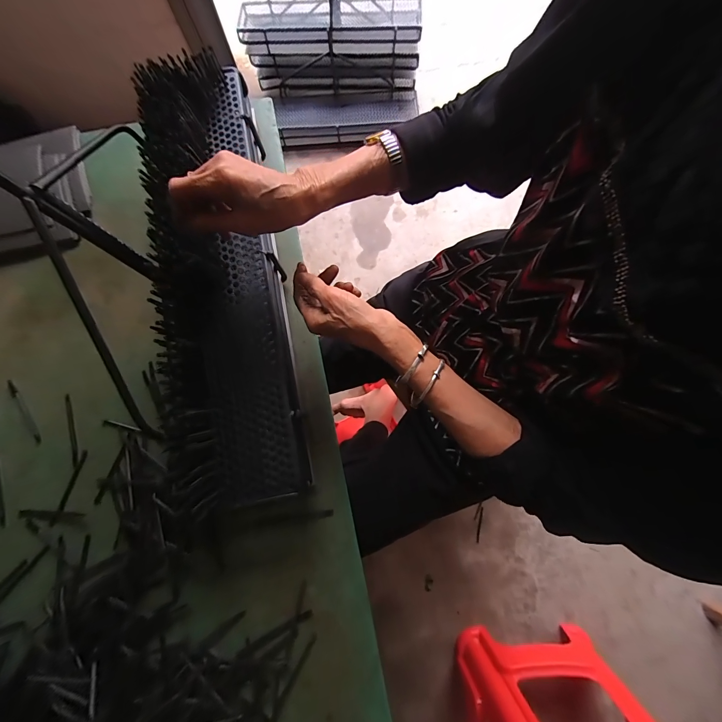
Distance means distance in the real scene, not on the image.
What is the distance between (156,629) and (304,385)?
359 mm

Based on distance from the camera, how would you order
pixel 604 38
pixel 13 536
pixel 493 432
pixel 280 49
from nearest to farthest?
1. pixel 604 38
2. pixel 493 432
3. pixel 13 536
4. pixel 280 49

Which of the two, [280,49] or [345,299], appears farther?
[280,49]

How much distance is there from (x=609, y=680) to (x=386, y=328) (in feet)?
3.44

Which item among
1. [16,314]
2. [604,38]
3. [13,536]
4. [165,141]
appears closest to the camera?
[604,38]

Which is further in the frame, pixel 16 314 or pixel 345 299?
pixel 16 314

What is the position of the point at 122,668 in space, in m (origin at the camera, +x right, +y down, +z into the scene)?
(-0.288, 0.372, 0.375)

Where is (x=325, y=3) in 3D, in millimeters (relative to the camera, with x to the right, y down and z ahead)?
(-125, -1247, 1082)

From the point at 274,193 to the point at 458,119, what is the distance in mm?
210

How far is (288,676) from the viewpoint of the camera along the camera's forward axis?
39.4cm

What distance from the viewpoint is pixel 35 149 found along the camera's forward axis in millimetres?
509

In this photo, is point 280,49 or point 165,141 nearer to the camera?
point 165,141

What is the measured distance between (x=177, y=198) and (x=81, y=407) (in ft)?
1.23

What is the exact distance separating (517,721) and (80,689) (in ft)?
2.78

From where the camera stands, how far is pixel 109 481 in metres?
0.44

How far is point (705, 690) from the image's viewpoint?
0.84 m

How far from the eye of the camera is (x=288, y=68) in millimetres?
1153

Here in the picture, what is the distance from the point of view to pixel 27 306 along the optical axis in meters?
0.50

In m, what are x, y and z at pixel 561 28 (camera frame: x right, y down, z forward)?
(0.123, -0.204, 0.191)

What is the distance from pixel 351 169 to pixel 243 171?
11.2 centimetres

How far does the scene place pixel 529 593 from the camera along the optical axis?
923 mm

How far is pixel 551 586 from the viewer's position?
3.033ft

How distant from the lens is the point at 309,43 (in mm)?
1053
